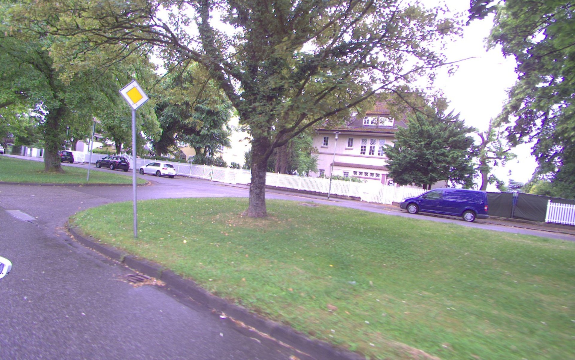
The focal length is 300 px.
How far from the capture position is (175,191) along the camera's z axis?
624 inches

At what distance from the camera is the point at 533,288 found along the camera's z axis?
16.7ft

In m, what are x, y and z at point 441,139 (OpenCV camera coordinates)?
(11.44, -3.50, 22.09)

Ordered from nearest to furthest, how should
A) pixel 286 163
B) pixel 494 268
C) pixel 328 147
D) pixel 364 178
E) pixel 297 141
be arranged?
pixel 494 268 → pixel 297 141 → pixel 286 163 → pixel 364 178 → pixel 328 147

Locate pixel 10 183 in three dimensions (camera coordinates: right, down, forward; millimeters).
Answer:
(-12362, -211, 13152)

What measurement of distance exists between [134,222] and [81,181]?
10637 mm

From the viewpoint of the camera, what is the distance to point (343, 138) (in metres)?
33.2

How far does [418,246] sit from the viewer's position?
7.52 meters

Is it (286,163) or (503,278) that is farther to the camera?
(286,163)

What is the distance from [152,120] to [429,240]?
17.3m

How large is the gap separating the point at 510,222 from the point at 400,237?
1579cm

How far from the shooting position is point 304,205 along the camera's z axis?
13.3 meters

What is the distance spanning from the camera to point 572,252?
8.30 m

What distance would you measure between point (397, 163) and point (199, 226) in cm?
1934

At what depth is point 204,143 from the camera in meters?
33.8

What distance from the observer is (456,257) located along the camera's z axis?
6800 millimetres

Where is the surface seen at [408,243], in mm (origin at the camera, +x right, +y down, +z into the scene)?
(3142, 1392, 7789)

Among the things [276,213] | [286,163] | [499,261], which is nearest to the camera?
[499,261]

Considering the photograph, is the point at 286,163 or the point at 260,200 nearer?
the point at 260,200

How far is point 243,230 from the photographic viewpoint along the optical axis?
7.46 m

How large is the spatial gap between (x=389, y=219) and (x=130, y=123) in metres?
13.6

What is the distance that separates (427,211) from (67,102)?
19.9 meters

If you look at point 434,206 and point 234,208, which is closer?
point 234,208
